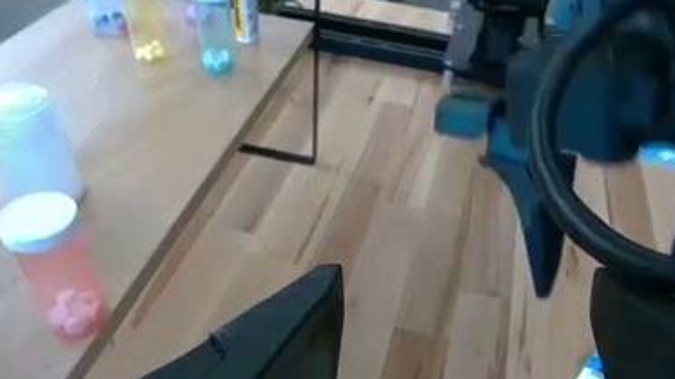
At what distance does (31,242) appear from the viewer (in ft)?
0.741

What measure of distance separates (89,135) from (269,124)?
0.285 metres

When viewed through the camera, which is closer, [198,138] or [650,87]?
[650,87]

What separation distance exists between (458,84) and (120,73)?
1.381 feet

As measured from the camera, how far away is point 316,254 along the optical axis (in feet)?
1.653

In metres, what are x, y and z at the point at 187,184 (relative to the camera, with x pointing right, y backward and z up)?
(-0.081, -0.344, 0.003)

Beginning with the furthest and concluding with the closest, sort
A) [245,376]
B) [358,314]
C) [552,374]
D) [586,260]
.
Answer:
[586,260] > [358,314] > [552,374] > [245,376]

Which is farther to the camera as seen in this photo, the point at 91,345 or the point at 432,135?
the point at 432,135

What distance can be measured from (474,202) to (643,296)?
48.0 cm

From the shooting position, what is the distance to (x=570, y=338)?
1.434 ft

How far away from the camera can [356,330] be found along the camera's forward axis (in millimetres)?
445

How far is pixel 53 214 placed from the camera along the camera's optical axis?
234 mm

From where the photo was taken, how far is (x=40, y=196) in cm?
24.2

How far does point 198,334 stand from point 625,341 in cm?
39.5

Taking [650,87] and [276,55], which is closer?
[650,87]

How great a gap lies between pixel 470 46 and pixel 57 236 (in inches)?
24.15

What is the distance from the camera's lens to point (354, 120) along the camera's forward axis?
2.158 ft

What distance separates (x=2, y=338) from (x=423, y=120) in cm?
48.2

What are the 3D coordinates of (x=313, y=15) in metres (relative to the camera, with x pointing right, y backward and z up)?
(-0.030, -0.815, 0.237)

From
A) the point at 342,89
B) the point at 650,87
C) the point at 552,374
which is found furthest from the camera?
the point at 342,89

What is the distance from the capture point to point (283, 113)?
0.664 meters

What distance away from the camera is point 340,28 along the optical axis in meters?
0.797

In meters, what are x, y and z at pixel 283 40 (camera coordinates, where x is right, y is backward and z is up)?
(-0.040, -0.478, 0.118)
